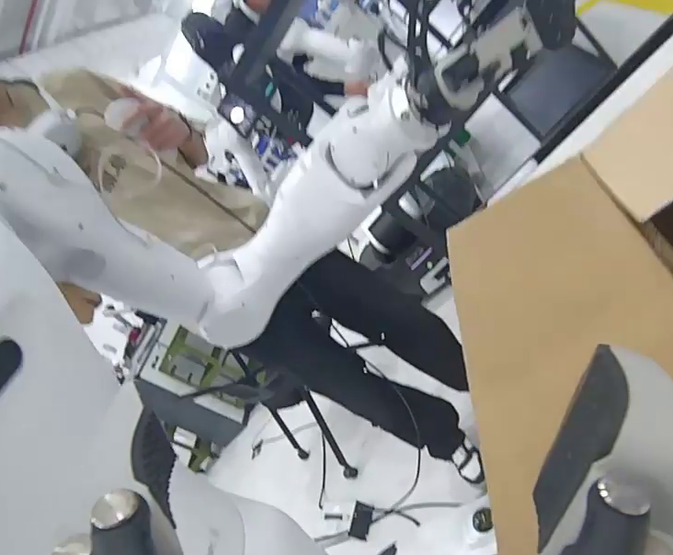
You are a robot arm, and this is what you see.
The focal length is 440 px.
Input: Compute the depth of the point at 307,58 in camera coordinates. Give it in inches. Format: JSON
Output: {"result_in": 68.0}
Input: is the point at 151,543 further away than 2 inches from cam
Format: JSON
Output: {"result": true}
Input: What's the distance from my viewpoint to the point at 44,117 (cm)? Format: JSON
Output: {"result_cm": 86.3}
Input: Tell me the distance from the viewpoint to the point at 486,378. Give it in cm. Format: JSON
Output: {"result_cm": 24.6}
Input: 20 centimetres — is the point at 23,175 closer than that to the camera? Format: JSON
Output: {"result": false}
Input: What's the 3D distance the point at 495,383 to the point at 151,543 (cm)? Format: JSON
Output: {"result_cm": 20.7}
